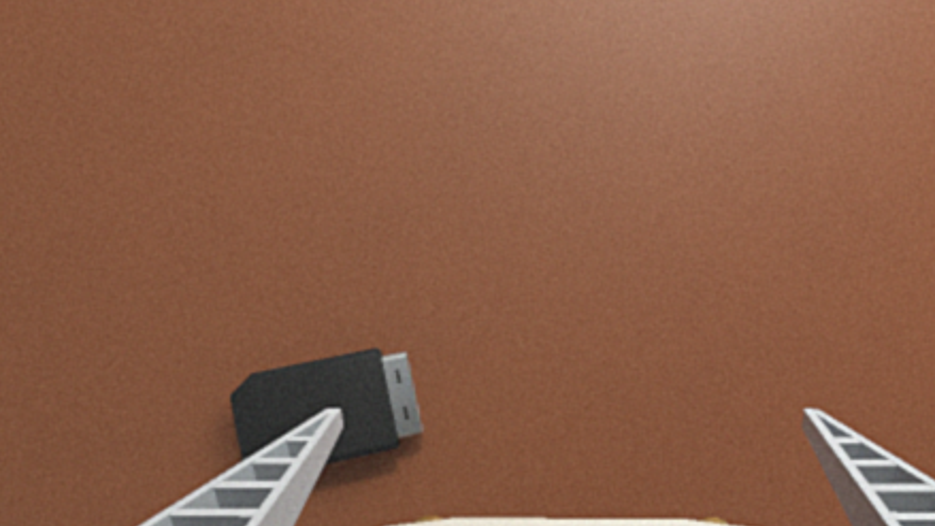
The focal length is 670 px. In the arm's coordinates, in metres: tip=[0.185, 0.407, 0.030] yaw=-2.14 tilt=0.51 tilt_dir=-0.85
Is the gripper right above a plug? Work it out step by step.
Plug: pixel (322, 384)
Going straight down, the gripper lands at: (547, 408)
Gap right in the image ≈ -0.059 m
Gap up in the image ≈ 0.006 m
Image right, in the arm's axes = (cos(yaw), sin(yaw)) = (cos(-2.14), sin(-2.14)) = (-0.539, -0.842)
Image up, in the arm's axes = (-sin(yaw), cos(yaw)) = (0.842, -0.539)
Move = gap right * image right + gap up * image up = -0.059 * (-0.539, -0.842) + 0.006 * (0.842, -0.539) = (0.037, 0.046) m
Goal = tip + move = (0.185, 0.407) + (0.037, 0.046) = (0.222, 0.453) m
Length of the move = sqrt(0.037^2 + 0.046^2) = 0.059 m
Lined up (within 0.02 m)? 0.059 >= 0.02, so no
